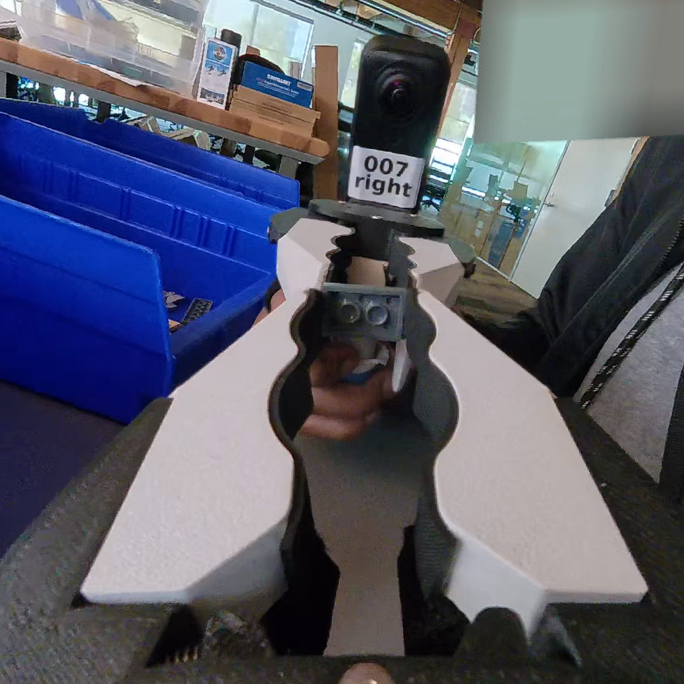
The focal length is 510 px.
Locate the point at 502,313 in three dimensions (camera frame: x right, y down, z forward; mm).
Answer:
(1331, -231, 4134)

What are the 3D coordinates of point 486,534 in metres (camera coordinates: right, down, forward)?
(0.020, 0.026, 0.069)

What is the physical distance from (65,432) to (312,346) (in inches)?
7.64

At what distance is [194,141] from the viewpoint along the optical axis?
2.775 metres

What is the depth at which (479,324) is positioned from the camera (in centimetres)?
41.2

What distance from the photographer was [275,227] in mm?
215

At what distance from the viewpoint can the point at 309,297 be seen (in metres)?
0.127

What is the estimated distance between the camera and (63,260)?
246mm

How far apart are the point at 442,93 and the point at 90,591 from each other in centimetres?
25.8

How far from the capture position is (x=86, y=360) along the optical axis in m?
0.268

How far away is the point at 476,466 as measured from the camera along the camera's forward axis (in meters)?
0.079

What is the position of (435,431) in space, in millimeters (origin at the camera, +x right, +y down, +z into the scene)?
(20, 18, 103)

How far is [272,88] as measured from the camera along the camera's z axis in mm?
1409

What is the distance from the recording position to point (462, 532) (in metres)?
0.069
